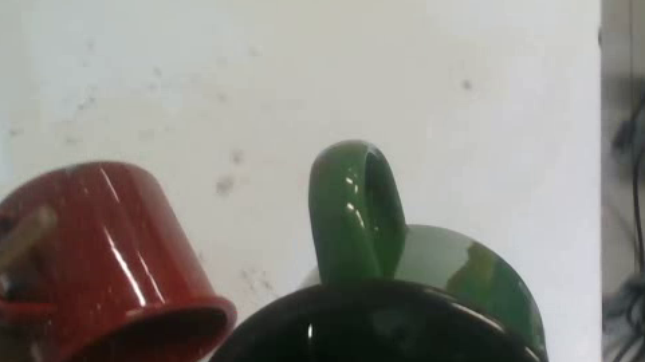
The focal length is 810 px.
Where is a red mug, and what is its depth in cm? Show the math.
Location: (117, 302)
Edge pixels: (26, 326), (181, 230)
Span in the image = √((181 - 26)² + (326 - 230)²) = 182 px
Actual span ≈ 8.7 cm
Distance from the camera = focal length × actual span / span in the image = 810 × 8.7 / 182 = 38.7 cm
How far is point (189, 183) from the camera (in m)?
0.520
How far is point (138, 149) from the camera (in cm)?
52.6
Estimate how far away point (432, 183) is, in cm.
52.1
